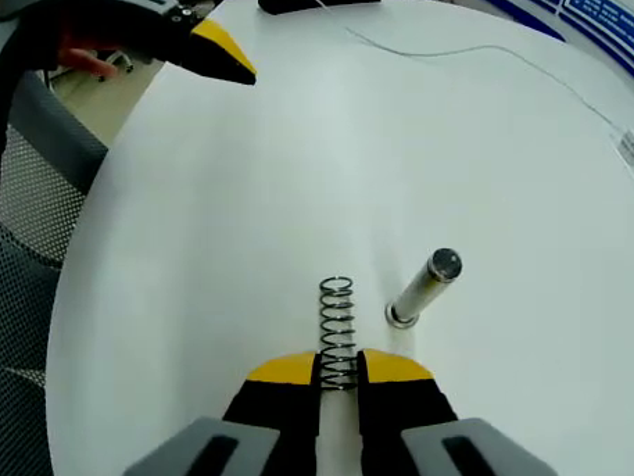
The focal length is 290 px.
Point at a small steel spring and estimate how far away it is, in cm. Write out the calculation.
Location: (337, 329)
Opposite edges: (320, 333), (354, 332)
Apparent span = sqrt((354 - 320)**2 + (333 - 332)**2) = 34 px
Actual span ~ 1.5 cm
Depth = focal length * actual span / apparent span = 290 * 1.5 / 34 = 12.8 cm
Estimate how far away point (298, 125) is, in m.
0.209
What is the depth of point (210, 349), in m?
0.117
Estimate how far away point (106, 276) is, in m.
0.129
